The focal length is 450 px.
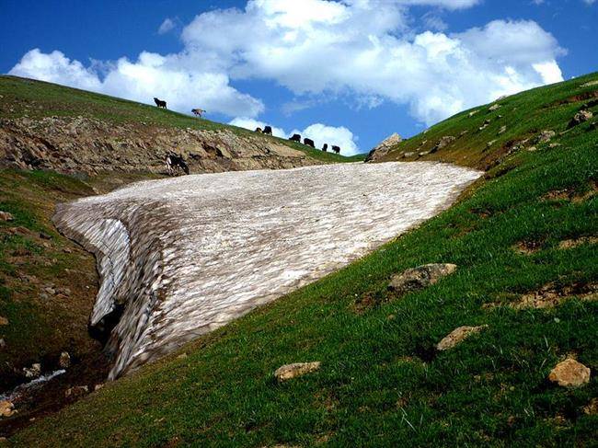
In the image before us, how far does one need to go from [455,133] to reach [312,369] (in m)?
59.6

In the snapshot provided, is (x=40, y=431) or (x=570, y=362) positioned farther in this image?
(x=40, y=431)

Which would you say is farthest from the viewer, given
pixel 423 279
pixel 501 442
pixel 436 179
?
pixel 436 179

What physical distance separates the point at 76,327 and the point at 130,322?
6483 mm

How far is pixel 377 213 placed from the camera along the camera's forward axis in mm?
27469

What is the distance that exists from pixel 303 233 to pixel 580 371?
20.4 metres

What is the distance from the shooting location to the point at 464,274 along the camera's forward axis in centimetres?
1145

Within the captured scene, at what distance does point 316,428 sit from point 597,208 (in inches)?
373

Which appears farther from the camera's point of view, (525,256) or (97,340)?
(97,340)

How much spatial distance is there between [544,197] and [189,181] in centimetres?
5816

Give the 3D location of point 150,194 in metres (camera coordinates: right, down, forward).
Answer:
(-17.28, -3.42, 52.28)

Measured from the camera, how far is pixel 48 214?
48469mm

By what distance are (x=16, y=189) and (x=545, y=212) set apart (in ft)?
185

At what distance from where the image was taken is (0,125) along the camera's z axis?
70.6 metres

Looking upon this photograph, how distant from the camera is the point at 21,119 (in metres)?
76.5

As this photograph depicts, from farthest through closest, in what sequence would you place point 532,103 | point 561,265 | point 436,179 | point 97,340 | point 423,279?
point 532,103 > point 436,179 > point 97,340 > point 423,279 > point 561,265

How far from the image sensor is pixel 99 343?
25.4m

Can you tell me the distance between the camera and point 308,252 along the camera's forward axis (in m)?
22.2

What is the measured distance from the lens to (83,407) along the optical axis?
13.8 m

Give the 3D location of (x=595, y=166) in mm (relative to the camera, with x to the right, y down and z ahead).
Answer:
(9610, -1848, 14562)

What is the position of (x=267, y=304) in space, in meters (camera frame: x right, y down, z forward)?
(-1.22, 3.08, 17.31)

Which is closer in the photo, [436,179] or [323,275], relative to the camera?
[323,275]

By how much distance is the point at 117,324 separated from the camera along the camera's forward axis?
24516 mm
